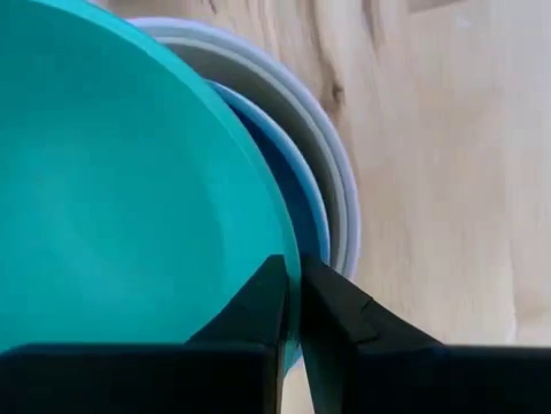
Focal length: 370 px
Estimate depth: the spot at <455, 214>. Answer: 251 millimeters or so.
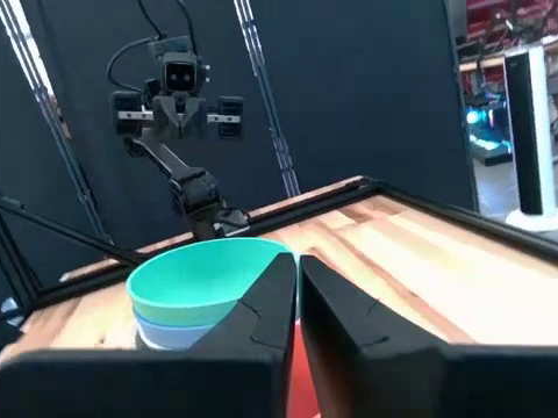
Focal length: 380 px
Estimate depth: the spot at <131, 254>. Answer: 735 millimeters or so.
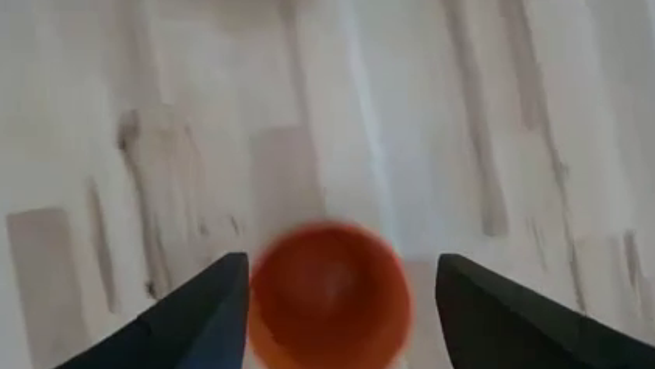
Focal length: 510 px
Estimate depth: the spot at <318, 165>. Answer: 363 millimeters or so.
